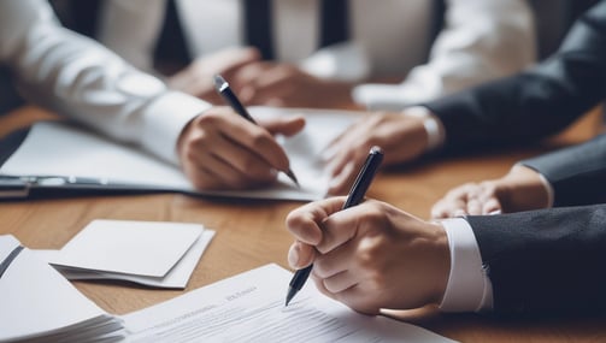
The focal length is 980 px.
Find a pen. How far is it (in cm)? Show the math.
Location: (347, 203)
Edges: (286, 305), (381, 151)
Span in pixels = sqrt((381 - 286)^2 + (305 - 151)^2) = 181 px
True span ≈ 14.1 cm
Depth = focal length * true span / span in pixels = 980 * 14.1 / 181 = 76.3 cm
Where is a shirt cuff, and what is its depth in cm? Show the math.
Location: (465, 271)
Edges: (458, 218), (471, 311)
Span in pixels = sqrt((471 - 458)^2 + (311 - 218)^2) = 94 px
True span ≈ 7.1 cm
Depth = focal length * true span / span in pixels = 980 * 7.1 / 94 = 74.0 cm
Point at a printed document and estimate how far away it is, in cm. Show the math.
Location: (264, 315)
Edges: (124, 315), (449, 339)
Span in pixels = sqrt((449 - 124)^2 + (339 - 315)^2) = 326 px
True span ≈ 24.3 cm
Depth = focal length * true span / span in pixels = 980 * 24.3 / 326 = 73.0 cm
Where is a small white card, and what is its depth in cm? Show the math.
Location: (133, 252)
Edges: (39, 255), (205, 249)
Span in pixels = sqrt((205 - 39)^2 + (255 - 249)^2) = 166 px
True span ≈ 14.0 cm
Depth = focal length * true span / span in pixels = 980 * 14.0 / 166 = 82.7 cm
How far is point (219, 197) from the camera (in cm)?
97.4
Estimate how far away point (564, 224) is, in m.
0.773
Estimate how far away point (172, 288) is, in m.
0.779
